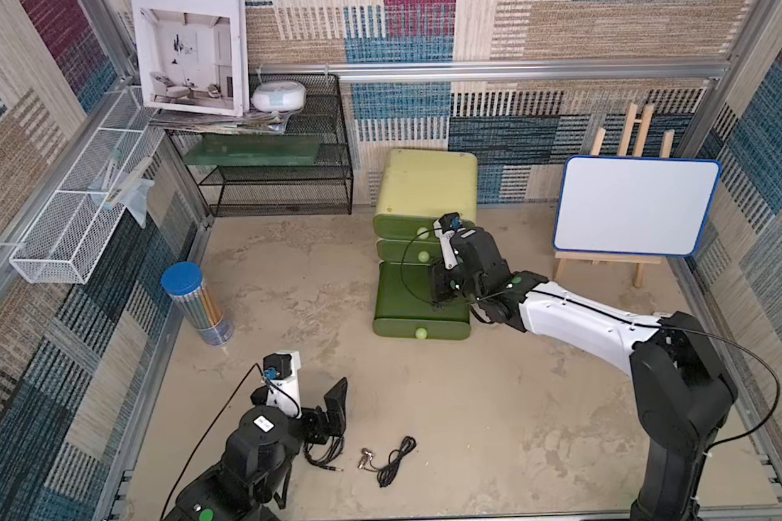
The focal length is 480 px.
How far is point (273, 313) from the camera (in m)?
1.049
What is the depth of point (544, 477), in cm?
83.0
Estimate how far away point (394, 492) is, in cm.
81.2
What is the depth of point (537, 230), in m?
1.196
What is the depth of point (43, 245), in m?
0.691
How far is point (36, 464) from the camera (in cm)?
71.7
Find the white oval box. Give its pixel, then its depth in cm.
(276, 96), 87.6 cm
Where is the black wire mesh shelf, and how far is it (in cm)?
(278, 105), 88.0 cm
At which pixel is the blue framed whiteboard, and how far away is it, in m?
(606, 197), 0.993 m
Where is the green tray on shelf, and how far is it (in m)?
(212, 150), 1.000 m
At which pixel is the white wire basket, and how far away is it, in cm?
(63, 246), 71.1 cm
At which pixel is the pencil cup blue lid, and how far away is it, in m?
(183, 281), 0.854 m
